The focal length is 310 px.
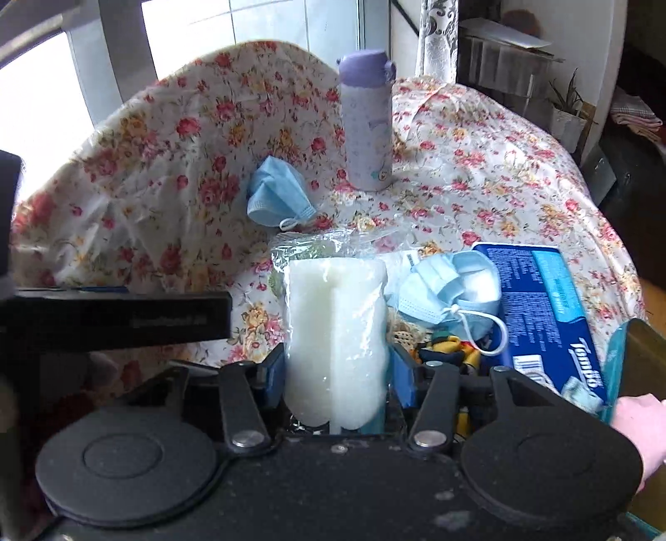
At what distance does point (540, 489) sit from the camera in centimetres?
3.6

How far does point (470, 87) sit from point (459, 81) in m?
0.035

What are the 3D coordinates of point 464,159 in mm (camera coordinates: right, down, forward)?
(200, -186, 449)

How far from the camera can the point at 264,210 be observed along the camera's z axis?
310mm

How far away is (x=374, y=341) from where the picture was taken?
0.125 meters

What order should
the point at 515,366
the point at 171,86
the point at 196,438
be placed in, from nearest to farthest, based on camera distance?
the point at 196,438 → the point at 515,366 → the point at 171,86

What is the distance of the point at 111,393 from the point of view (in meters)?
0.203

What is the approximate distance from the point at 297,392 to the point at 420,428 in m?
0.072

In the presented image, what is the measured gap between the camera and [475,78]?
69.3 cm

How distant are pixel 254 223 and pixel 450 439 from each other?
1.094 ft

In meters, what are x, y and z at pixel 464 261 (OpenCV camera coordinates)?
(0.093, -0.010, 0.219)

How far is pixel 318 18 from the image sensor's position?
1.048 meters

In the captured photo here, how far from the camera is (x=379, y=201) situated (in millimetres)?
392

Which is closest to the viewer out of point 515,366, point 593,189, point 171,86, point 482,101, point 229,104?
point 515,366

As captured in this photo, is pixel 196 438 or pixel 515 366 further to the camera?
pixel 515 366

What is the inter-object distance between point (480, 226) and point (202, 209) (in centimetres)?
31.5

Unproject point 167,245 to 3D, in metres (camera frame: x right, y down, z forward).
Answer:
(-0.158, -0.027, 0.251)

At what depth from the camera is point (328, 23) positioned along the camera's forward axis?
41.22 inches

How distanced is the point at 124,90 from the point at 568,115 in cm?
117.2

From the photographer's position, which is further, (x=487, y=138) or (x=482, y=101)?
(x=482, y=101)

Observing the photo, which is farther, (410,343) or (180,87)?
(180,87)

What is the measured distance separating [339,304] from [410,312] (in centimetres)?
10.7

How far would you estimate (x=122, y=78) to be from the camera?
0.874 feet
